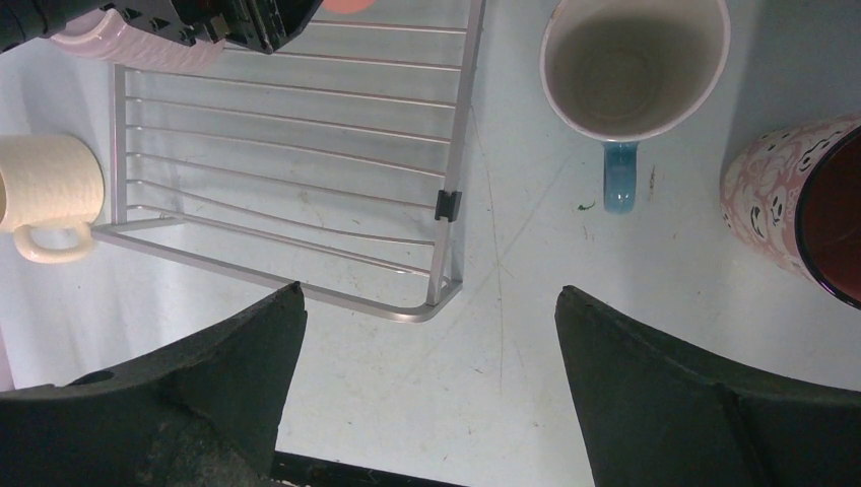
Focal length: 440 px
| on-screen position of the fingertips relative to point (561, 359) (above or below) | above |
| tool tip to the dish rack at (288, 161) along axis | 0.223 meters |
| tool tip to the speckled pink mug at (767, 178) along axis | 0.079 meters |
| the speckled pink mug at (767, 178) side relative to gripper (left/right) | right |
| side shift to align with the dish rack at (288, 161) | left: 0.128 meters |
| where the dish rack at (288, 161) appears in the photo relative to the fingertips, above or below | above |
